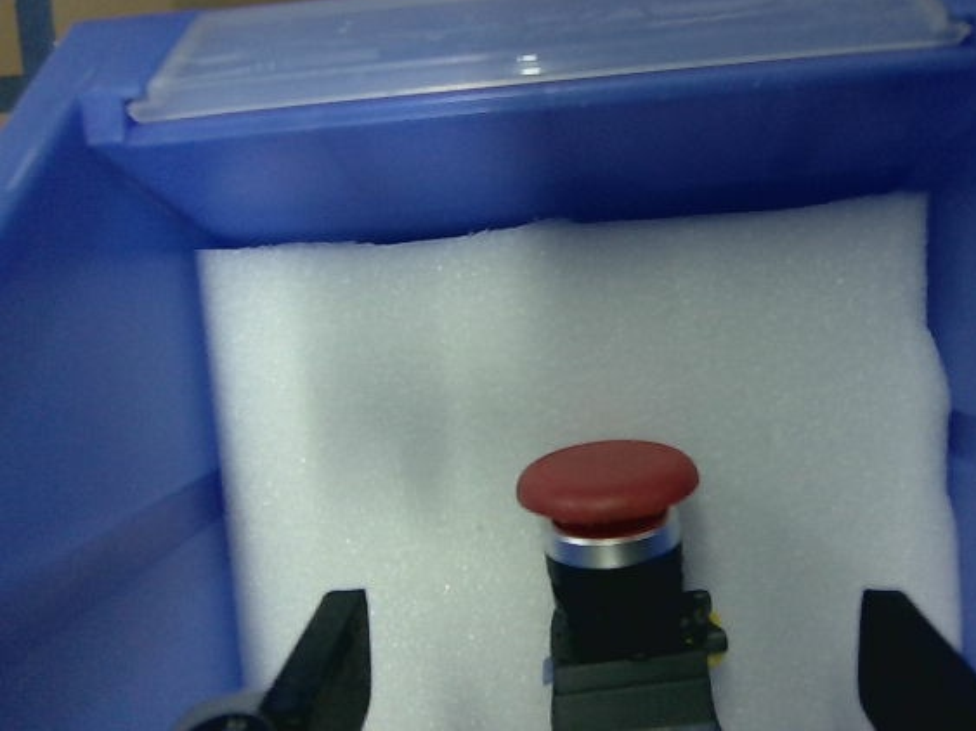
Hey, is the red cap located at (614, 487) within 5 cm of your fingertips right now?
yes
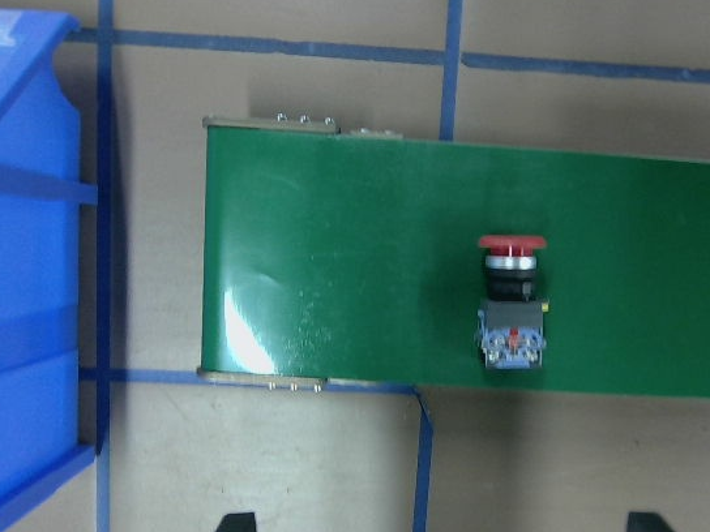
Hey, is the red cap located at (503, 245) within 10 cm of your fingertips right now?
no
